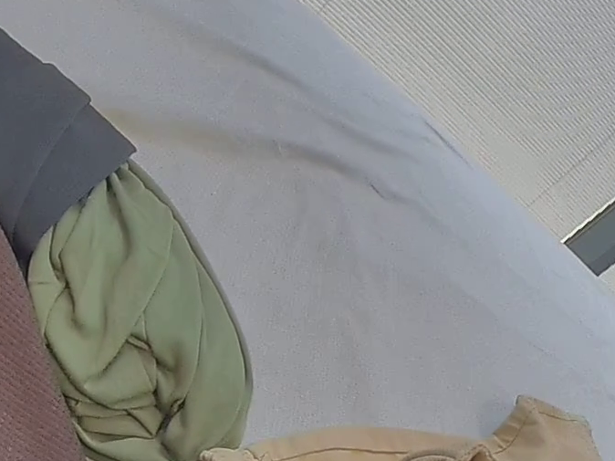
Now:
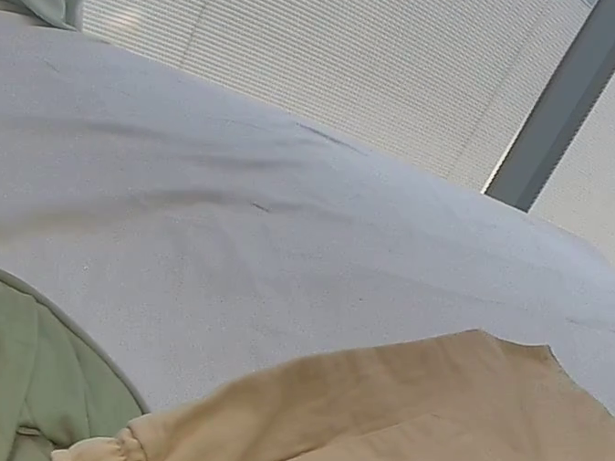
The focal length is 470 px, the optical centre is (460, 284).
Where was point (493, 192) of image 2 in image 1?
[572, 245]
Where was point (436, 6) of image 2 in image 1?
[582, 54]
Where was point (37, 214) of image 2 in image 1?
[182, 124]
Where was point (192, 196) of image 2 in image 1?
[320, 158]
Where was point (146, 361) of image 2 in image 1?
[250, 306]
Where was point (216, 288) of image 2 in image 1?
[324, 256]
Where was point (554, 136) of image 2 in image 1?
out of view
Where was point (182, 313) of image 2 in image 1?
[290, 271]
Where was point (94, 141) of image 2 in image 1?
[245, 72]
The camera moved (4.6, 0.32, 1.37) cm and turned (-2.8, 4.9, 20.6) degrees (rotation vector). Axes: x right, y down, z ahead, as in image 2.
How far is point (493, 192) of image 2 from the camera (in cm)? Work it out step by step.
Same point in image 1: (572, 245)
Lens distortion: small
Without the rotation = (572, 245) rotated by (2.8, -4.9, -20.6) degrees = (507, 193)
Parallax in x = 507 - 493 = 14 px
Pixels from centre = 507 - 460 = 47 px
Depth = (focal length · move right - pixels from centre · move ahead) / parallax = (470 · 4.6 - 47 · 1.37) / 14 = (2162 - 64.39) / 14 = 2097.61 / 14 = 149.8 cm
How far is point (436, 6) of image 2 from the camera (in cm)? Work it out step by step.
Same point in image 1: (582, 54)
Lens distortion: too large to triangulate
Estimated depth ≈ 112.5 cm
